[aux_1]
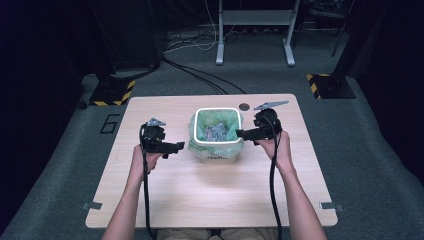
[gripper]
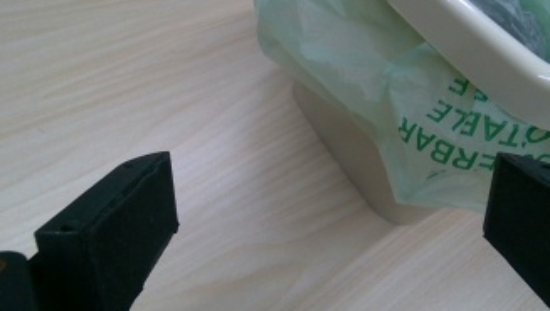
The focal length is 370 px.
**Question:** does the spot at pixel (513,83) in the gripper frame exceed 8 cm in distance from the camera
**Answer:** yep

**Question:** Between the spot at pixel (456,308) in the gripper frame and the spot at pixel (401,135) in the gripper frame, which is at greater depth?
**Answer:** the spot at pixel (456,308) in the gripper frame

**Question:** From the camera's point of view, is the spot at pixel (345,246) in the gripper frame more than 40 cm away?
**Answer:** nope

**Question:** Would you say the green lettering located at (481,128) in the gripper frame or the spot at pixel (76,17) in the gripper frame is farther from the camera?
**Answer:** the spot at pixel (76,17) in the gripper frame

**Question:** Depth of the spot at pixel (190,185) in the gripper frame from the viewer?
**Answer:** 23.7 cm

